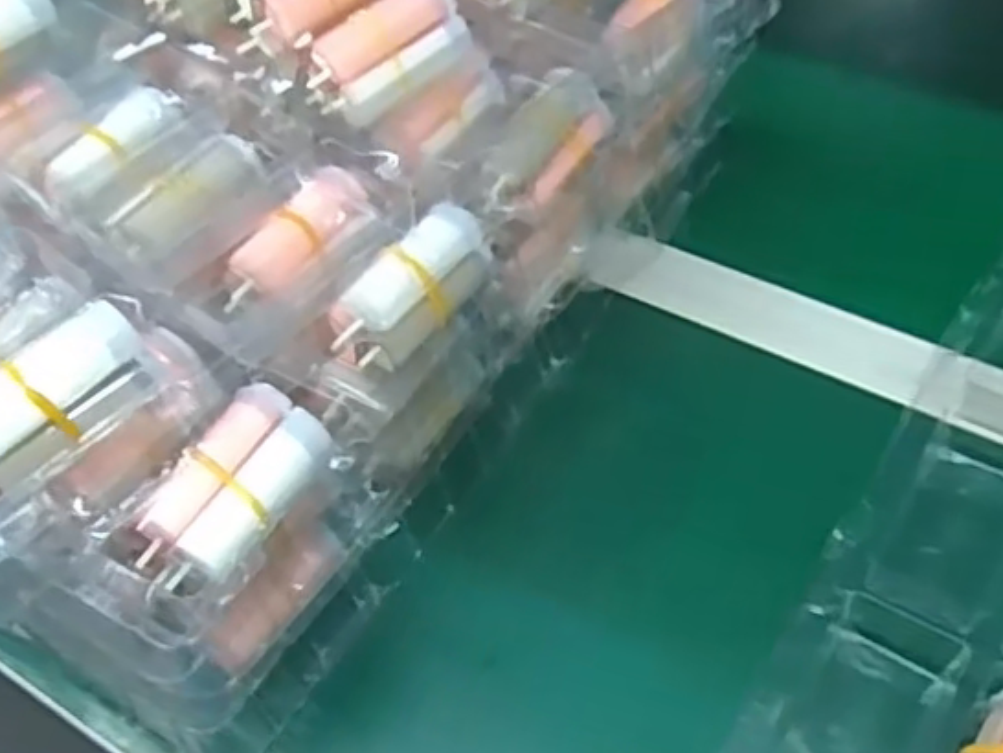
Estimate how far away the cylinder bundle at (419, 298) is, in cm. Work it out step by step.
Edges: (477, 219), (339, 359)
Physical size ~ 7.1 cm
Apparent size = sqrt((477 - 339)**2 + (359 - 219)**2) = 197 px
Focal length ~ 1040 px
Depth = focal length * physical size / apparent size = 1040 * 7.1 / 197 = 37.5 cm
